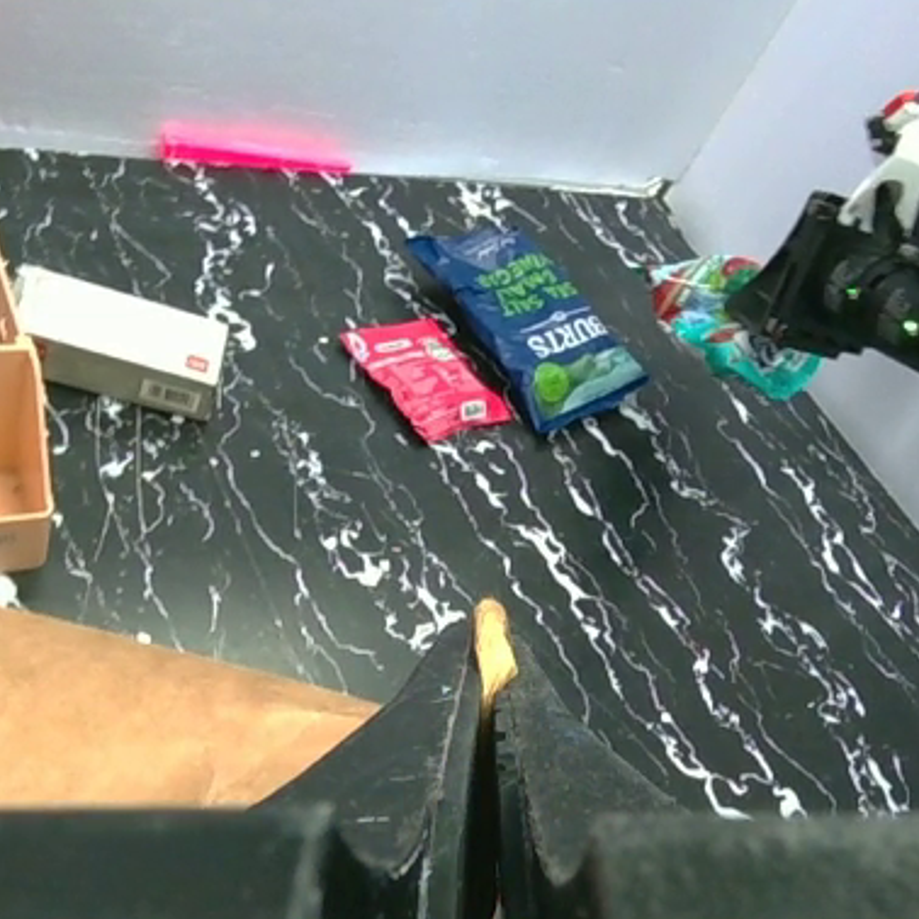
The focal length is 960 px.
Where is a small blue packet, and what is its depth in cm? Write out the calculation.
Position in the image: (567, 368)
Opposite edges: (470, 232), (598, 412)
Apparent size = √((598 - 470)² + (412 - 232)²) = 221 px
Real size ≈ 17.6 cm
Depth = focal length · real size / apparent size = 960 · 17.6 / 221 = 76.5 cm
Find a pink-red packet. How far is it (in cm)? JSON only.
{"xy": [409, 358], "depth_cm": 67.3}
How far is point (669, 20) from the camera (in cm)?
87.0
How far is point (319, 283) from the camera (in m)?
0.69
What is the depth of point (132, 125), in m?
0.69
